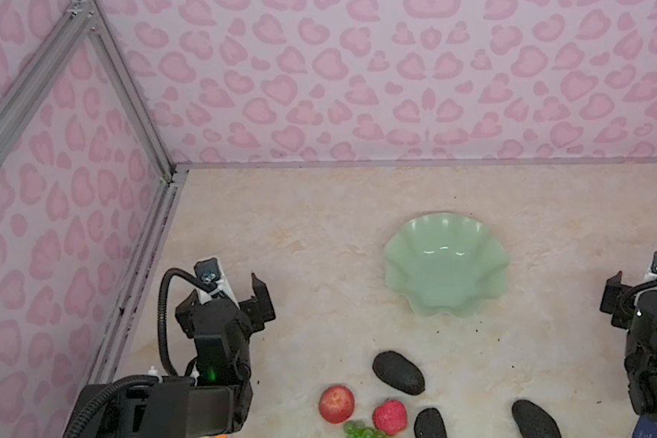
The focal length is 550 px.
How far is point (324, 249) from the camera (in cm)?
109.4
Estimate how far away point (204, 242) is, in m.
1.118
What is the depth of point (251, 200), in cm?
119.2
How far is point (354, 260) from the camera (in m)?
1.074
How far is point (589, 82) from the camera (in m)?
1.113
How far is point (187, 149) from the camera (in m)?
1.244
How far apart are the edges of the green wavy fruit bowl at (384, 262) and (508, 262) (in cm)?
22.9
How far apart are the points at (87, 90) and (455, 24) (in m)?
0.676
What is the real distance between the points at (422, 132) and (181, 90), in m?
0.510
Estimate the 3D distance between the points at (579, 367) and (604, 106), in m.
0.549
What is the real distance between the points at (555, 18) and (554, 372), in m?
0.629
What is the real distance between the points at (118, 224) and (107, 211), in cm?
4.7
